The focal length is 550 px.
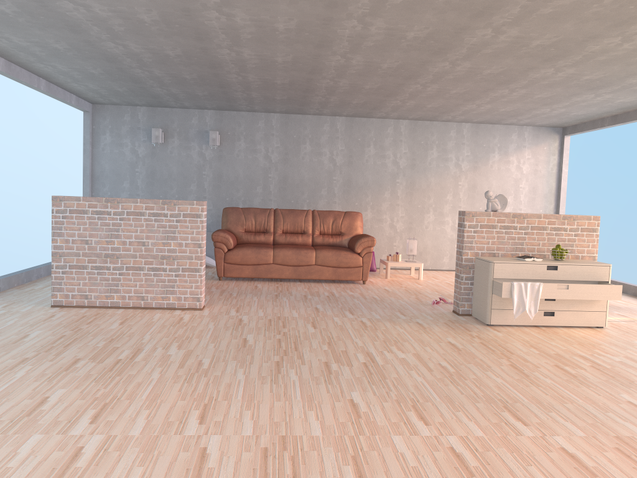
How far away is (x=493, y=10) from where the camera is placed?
12.6ft

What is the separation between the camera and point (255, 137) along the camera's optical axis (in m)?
8.87

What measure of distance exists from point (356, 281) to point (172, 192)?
11.1 ft

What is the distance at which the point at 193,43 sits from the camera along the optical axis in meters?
4.97

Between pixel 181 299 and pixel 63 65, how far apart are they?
117 inches

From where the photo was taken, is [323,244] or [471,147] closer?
[323,244]

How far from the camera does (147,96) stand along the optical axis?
7.74 metres

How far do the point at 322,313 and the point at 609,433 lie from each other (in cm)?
303

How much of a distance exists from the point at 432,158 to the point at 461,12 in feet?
17.4

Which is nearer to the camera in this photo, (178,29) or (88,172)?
(178,29)

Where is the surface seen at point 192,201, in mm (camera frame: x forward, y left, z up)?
(5270, 1203, 360)

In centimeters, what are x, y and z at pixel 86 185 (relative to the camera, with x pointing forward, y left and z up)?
(863, 362, 84)

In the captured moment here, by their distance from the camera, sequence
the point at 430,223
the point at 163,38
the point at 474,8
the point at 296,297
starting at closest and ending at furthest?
the point at 474,8
the point at 163,38
the point at 296,297
the point at 430,223

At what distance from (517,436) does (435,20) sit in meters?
2.94

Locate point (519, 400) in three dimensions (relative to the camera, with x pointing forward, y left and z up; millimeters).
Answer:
(3192, -1161, -934)

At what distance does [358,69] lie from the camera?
570 cm

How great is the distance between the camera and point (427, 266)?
9.25 meters

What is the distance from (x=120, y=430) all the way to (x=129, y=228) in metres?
2.96

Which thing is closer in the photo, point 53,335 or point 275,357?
point 275,357

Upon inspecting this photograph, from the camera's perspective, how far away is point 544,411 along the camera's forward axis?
303 centimetres

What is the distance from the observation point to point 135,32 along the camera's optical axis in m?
4.67

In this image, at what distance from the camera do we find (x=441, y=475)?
7.45 ft

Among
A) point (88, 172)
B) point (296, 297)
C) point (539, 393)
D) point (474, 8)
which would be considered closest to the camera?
point (539, 393)
